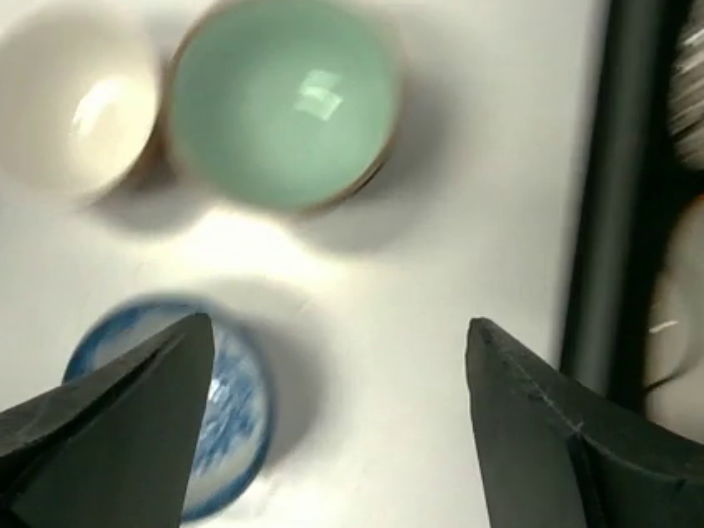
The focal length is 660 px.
<question>What's the 3D distance the blue bowl near <230, 413> to the mint bowl near <285, 94>?</question>
<answer>7.2 inches</answer>
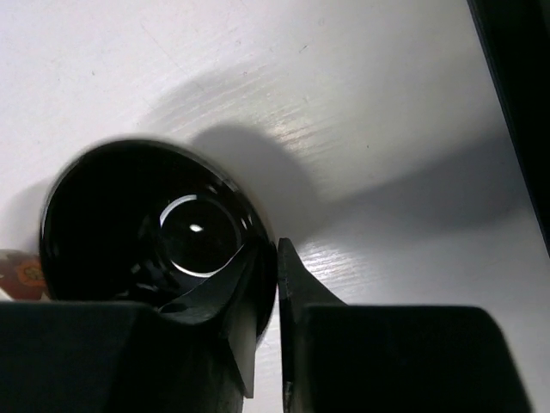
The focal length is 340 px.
<question>What's the 3D distance the surface at <157, 246> to the glossy black bowl near <129, 215>?</question>
<answer>1.0 inches</answer>
